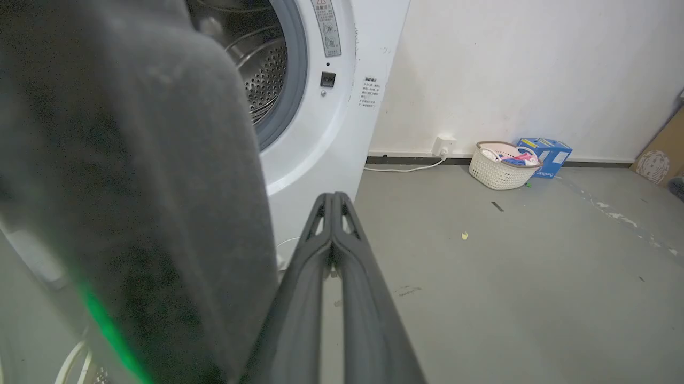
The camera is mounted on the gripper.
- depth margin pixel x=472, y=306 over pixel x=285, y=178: 20.1 cm
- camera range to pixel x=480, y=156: 121.6 cm
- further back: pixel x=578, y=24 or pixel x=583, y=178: pixel x=583, y=178
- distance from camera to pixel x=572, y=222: 108.7 cm
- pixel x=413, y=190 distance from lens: 109.3 cm
